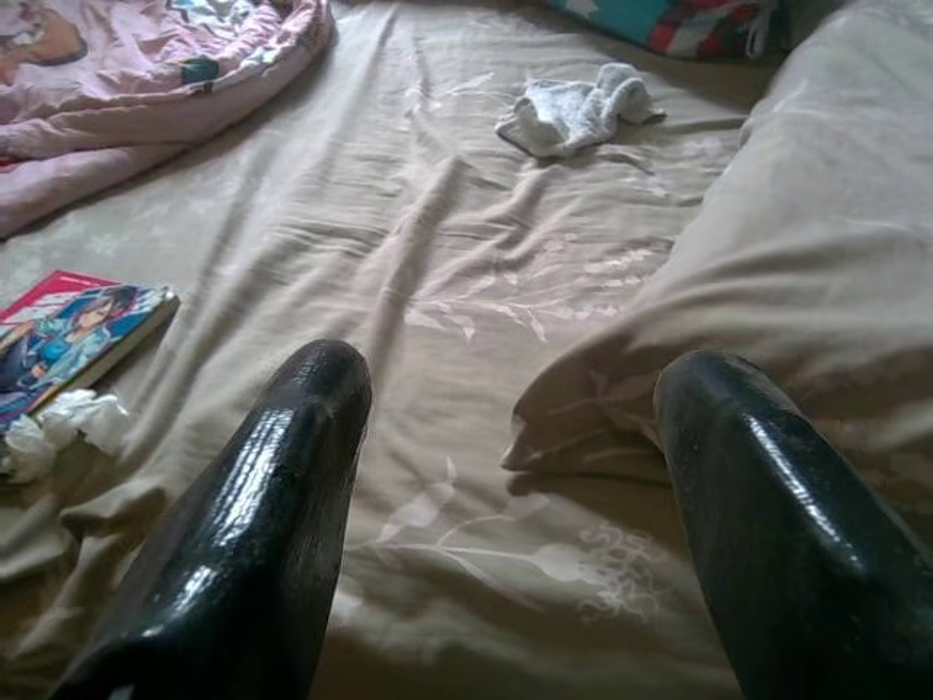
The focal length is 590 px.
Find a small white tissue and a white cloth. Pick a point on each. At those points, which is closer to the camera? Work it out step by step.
Small white tissue: pixel (89, 414), depth ≈ 39.7 cm
White cloth: pixel (559, 117), depth ≈ 65.3 cm
Comparison: 39.7 < 65.3
Answer: small white tissue
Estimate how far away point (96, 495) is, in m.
0.38
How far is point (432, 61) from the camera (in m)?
0.80
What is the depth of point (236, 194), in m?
0.63
